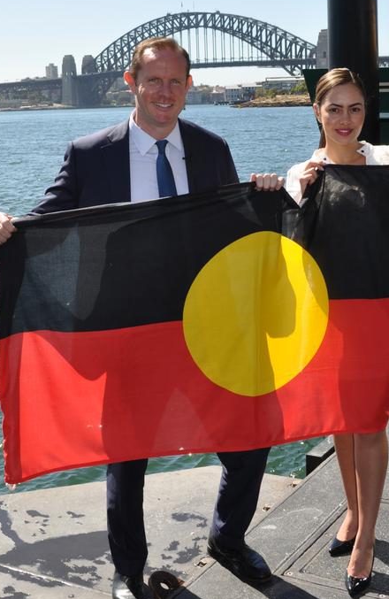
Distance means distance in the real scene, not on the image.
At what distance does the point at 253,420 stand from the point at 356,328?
1.60 ft

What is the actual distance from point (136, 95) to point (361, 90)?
2.65 ft

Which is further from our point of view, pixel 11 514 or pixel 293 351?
pixel 11 514

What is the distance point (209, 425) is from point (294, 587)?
25.3 inches

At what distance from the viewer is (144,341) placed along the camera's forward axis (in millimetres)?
3212

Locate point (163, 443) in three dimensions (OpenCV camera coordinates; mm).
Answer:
(-105, 497, 3229)

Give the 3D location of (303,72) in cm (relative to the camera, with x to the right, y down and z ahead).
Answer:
(111, -230, 936)

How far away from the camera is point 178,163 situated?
336 cm

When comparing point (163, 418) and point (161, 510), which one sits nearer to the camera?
point (163, 418)

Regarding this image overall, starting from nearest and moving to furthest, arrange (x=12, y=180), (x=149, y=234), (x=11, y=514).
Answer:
(x=149, y=234) < (x=11, y=514) < (x=12, y=180)

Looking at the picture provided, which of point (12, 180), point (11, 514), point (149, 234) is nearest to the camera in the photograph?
point (149, 234)

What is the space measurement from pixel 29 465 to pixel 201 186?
115 cm

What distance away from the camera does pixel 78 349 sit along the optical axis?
3177 millimetres

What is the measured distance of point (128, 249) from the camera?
3.16 metres

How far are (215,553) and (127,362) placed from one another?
83 cm

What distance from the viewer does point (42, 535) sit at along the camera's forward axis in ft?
13.5

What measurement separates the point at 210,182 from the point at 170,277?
0.42m

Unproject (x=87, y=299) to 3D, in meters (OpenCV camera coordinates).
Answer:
(-0.36, 0.00, 3.17)

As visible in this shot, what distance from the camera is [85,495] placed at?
455 cm

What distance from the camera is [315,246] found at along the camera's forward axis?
10.7ft

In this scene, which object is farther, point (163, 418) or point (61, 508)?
point (61, 508)

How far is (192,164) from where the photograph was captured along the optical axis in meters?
3.35

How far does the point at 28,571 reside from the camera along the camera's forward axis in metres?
3.82
